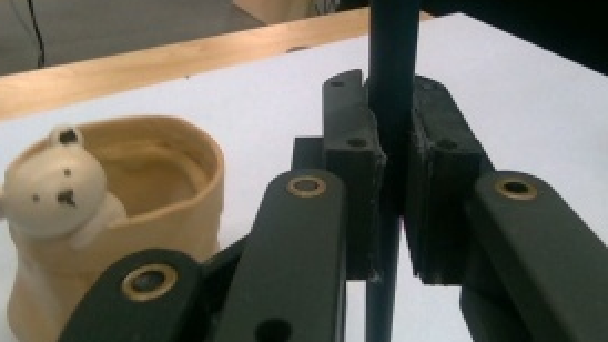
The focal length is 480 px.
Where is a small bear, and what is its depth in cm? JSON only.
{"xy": [54, 200], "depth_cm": 13.7}
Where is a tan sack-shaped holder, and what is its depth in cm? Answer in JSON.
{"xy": [158, 156], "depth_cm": 21.8}
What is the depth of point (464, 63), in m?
0.502
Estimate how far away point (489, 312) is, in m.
0.071
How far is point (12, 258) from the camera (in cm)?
22.9
